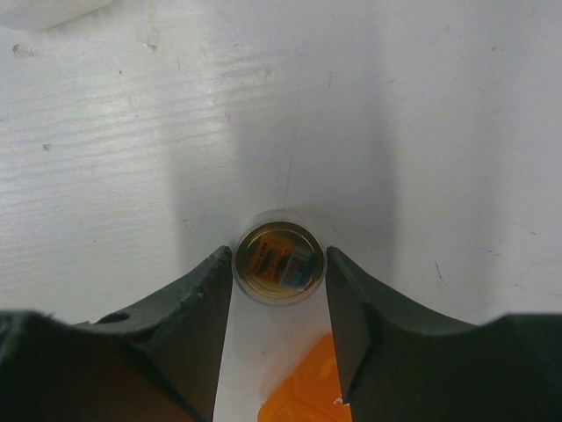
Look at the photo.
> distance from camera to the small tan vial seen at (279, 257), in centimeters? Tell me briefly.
It's 13.7 cm away.
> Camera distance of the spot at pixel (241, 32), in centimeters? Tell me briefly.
13.0 cm.
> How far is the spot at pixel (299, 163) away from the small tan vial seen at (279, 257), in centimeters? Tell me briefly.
Straight line: 3.9 cm.
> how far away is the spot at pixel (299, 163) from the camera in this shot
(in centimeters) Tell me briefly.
14.3 cm, roughly.
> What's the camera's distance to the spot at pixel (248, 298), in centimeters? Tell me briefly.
Approximately 15.8 cm.
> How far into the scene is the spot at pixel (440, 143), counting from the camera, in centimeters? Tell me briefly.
Around 14.3 cm.
